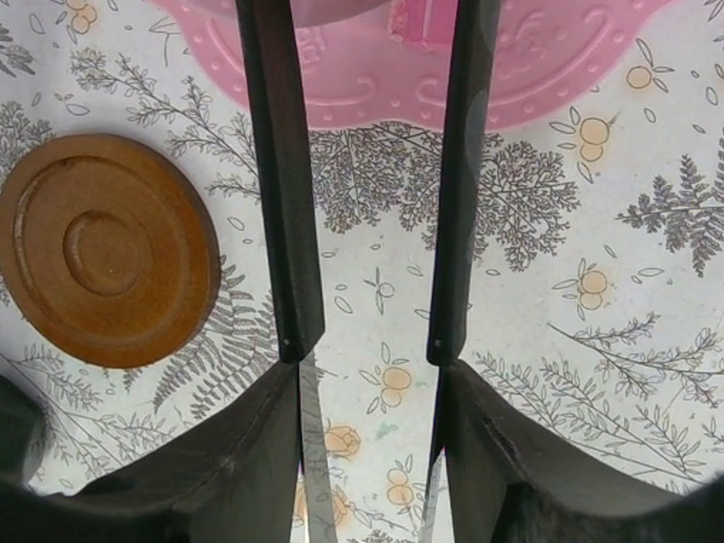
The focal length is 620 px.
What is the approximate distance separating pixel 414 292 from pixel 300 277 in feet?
0.489

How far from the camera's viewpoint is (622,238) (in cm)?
24.3

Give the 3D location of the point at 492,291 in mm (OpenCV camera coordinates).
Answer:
(55, 9, 259)

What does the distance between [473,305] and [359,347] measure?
0.180 feet

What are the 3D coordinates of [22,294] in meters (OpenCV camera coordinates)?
(-0.163, 0.011, 0.297)

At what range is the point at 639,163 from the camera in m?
0.234

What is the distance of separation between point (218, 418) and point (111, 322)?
0.214 m

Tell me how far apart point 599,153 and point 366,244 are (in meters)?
0.100

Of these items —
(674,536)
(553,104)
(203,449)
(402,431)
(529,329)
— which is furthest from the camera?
(402,431)

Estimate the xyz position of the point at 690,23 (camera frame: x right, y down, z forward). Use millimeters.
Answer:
(118, -89, 220)

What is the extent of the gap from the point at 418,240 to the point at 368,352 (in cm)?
5.7

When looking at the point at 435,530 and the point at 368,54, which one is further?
the point at 435,530

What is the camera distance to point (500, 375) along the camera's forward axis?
267 mm

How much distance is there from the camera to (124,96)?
0.273 m

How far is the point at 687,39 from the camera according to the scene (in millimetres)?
221

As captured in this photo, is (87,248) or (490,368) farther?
(87,248)

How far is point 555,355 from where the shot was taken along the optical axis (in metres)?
0.260

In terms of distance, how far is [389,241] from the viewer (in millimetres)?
263

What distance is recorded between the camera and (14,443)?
29.7 centimetres

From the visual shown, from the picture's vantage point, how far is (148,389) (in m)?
0.309

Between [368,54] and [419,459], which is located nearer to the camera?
[368,54]

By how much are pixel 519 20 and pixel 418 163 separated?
64 mm

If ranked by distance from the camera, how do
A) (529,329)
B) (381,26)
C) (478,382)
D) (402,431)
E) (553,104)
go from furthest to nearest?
(402,431) > (529,329) > (381,26) > (553,104) > (478,382)
